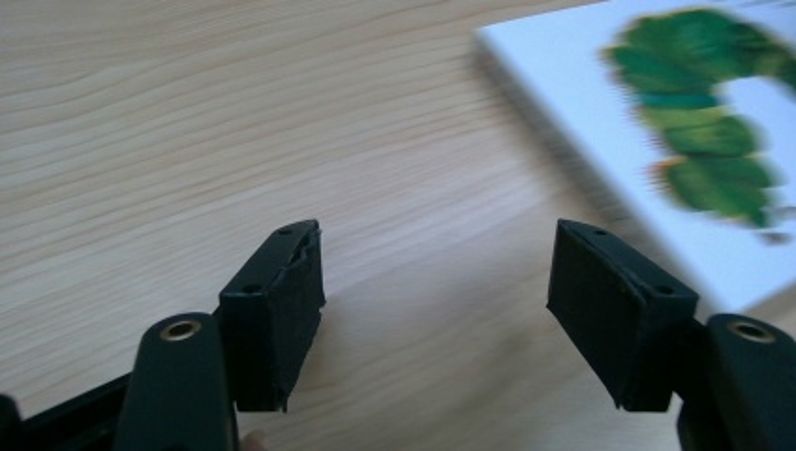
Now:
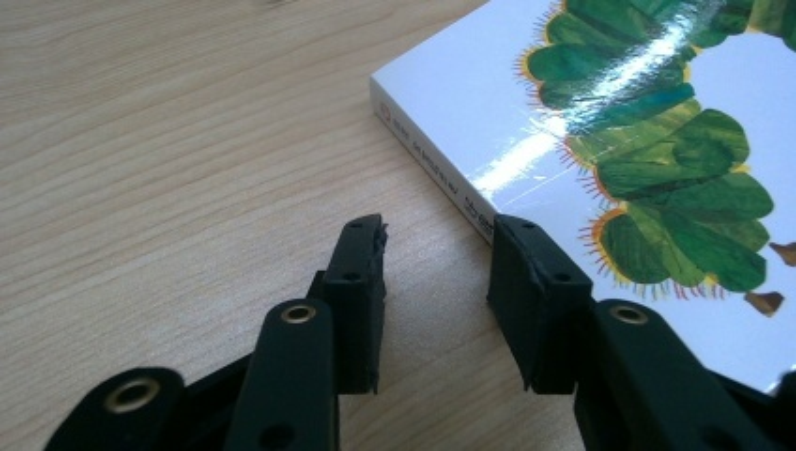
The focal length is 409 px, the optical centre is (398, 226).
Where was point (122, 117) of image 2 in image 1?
[215, 67]
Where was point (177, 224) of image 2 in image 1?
[282, 163]
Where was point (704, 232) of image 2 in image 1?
[739, 191]
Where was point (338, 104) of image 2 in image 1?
[414, 72]
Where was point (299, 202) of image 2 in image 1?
[390, 151]
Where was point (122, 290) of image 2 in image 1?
[241, 215]
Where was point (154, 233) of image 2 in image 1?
[262, 170]
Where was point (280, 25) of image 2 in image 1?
out of view
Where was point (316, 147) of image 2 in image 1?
[399, 107]
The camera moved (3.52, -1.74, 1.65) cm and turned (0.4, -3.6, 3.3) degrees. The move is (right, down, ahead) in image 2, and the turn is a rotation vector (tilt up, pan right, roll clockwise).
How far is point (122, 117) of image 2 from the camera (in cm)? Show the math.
Match in image 1: (215, 67)
Lens distortion: small
With the camera's turn undone = (215, 67) rotated by (-0.4, 3.6, -3.3) degrees = (237, 84)
Parallax in x = 237 - 122 = 115 px
Pixels from centre = 237 - 398 = -161 px
Depth = (focal length * move right - pixels from centre * move ahead) / parallax = (409 * 3.52 - (-161) * 1.65) / 115 = (1439.68 - (-265.65)) / 115 = 1705.33 / 115 = 14.8 cm
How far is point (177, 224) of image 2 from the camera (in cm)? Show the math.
Match in image 1: (282, 163)
Lens distortion: small
With the camera's turn undone = (282, 163) rotated by (-0.4, 3.6, -3.3) degrees = (306, 173)
Parallax in x = 306 - 177 = 129 px
Pixels from centre = 306 - 398 = -92 px
Depth = (focal length * move right - pixels from centre * move ahead) / parallax = (409 * 3.52 - (-92) * 1.65) / 129 = (1439.68 - (-151.8)) / 129 = 1591.48 / 129 = 12.3 cm
